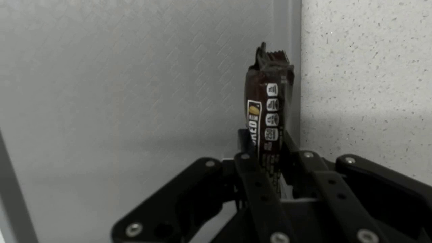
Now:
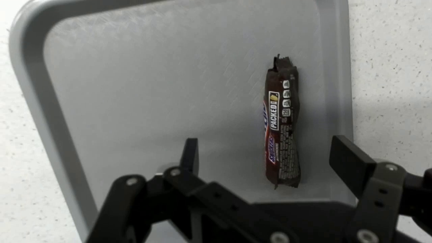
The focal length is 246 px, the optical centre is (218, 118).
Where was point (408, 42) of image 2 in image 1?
[367, 18]
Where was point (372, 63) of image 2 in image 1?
[328, 38]
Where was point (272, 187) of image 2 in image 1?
hidden
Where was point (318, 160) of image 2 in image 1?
hidden
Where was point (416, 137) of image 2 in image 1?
[369, 124]
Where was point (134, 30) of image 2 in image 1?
out of view
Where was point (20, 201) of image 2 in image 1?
out of view
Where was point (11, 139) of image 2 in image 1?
out of view
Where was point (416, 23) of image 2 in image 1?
out of view
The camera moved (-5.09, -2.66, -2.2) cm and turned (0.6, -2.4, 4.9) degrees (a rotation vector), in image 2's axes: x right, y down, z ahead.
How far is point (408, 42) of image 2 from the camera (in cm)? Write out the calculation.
Match in image 1: (367, 18)
Lens distortion: small
Corrected for the turn = (367, 18) rotated by (-0.6, 2.4, -4.9) degrees = (371, 5)
Parallax in x = 371 - 408 = -37 px
Pixels from centre = 371 - 218 = 153 px
Depth = (focal length * move right - pixels from centre * move ahead) / parallax = (246 * (-5.09) - 153 * (-2.2)) / (-37) = (-1252.14 - (-336.6)) / (-37) = -915.54 / (-37) = 24.7 cm
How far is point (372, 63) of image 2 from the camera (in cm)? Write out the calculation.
Match in image 1: (328, 38)
Lens distortion: small
Corrected for the turn = (328, 38) rotated by (-0.6, 2.4, -4.9) degrees = (333, 30)
Parallax in x = 333 - 372 = -39 px
Pixels from centre = 333 - 218 = 115 px
Depth = (focal length * move right - pixels from centre * move ahead) / parallax = (246 * (-5.09) - 115 * (-2.2)) / (-39) = (-1252.14 - (-253)) / (-39) = -999.14 / (-39) = 25.6 cm
